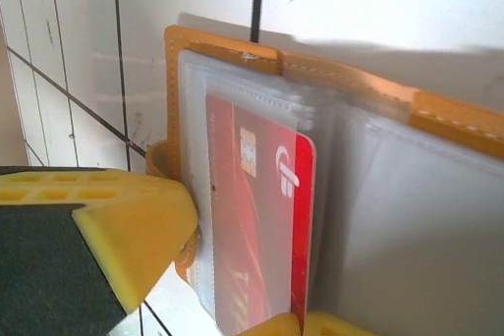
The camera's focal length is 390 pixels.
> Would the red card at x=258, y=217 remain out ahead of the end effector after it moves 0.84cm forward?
Yes.
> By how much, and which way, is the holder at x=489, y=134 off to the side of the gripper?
Right by 31mm.
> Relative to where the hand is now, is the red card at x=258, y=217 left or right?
Left.
